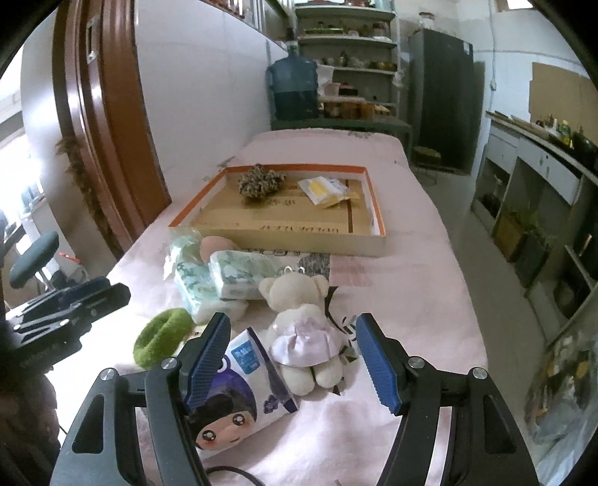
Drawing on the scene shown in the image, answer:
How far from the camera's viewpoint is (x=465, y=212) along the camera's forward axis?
51.87 inches

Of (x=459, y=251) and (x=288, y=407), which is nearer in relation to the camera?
(x=288, y=407)

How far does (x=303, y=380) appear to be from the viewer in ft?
0.518

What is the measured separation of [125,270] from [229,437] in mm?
294

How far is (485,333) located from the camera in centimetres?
66.5

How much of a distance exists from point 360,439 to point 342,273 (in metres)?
0.178

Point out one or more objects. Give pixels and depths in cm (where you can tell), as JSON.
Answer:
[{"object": "yellow packet", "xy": [324, 190], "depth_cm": 36.4}, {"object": "cartoon tissue pack", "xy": [239, 389], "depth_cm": 13.2}, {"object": "water jug", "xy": [293, 88]}, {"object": "lilac dress", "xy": [303, 329], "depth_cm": 17.5}, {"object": "shallow cardboard tray", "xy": [368, 172]}, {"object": "dark fridge", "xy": [443, 101], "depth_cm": 146.0}]

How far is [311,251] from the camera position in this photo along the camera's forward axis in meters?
0.288

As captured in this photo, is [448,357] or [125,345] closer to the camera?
[448,357]

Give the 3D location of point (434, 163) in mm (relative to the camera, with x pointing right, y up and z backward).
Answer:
(1380, 914, -1859)

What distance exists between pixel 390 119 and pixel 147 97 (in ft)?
4.430

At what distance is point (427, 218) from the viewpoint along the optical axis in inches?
13.31

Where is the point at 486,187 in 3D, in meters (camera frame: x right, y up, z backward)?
(1.324, 0.478, -1.138)

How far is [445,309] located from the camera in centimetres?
20.8

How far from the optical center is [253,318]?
0.726 ft

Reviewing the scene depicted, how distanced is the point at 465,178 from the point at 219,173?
2.438 m

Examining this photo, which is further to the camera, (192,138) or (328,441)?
(192,138)

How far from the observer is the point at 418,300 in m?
0.221
